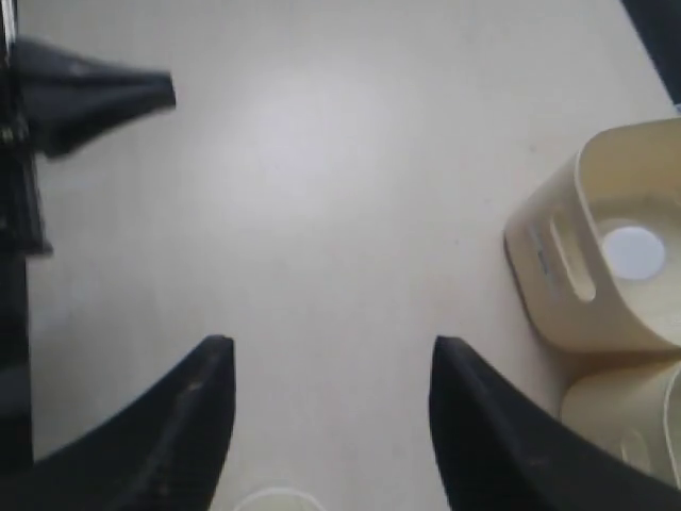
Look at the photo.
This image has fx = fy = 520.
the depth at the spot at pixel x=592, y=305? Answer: It's 40.2 cm away.
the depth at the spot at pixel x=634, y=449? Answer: It's 37.1 cm away.
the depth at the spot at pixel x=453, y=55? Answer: It's 59.0 cm away.
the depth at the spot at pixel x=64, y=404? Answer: It's 41.5 cm away.
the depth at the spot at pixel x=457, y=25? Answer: It's 60.7 cm away.
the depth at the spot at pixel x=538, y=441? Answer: It's 7.7 cm away.
